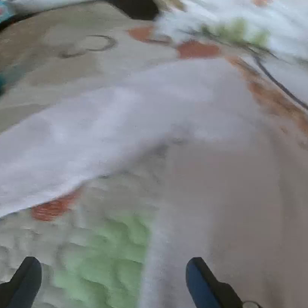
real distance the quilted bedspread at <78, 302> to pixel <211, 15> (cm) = 48.3
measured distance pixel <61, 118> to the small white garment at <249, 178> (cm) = 18.9
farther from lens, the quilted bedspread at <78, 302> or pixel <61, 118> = pixel <61, 118>
